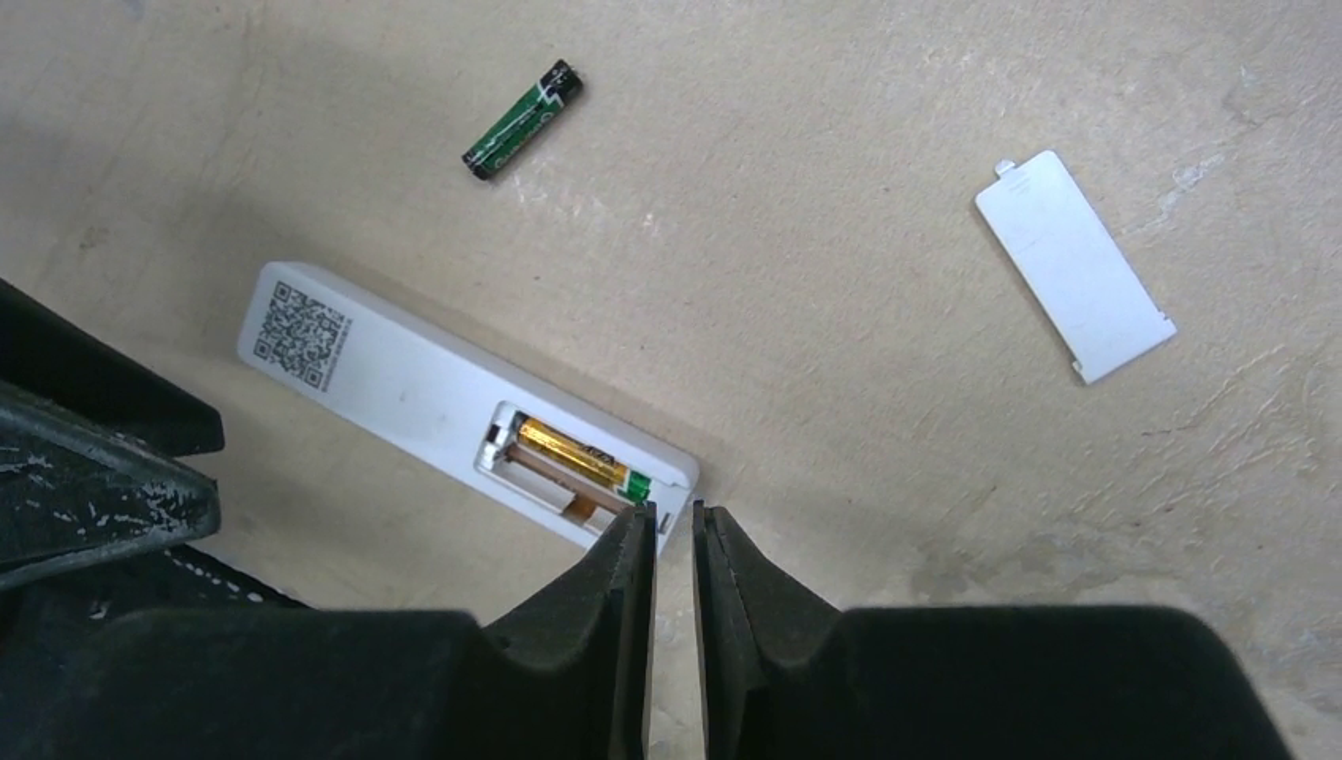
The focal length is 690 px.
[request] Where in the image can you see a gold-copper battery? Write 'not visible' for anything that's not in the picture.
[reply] 578,455
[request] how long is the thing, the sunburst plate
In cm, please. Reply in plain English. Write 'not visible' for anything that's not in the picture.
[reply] not visible
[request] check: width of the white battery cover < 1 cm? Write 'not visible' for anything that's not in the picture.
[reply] no
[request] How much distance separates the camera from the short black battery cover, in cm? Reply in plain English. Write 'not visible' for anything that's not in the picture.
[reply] not visible
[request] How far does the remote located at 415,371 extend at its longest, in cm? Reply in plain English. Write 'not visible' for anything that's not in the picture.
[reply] It comes to about 14.7 cm.
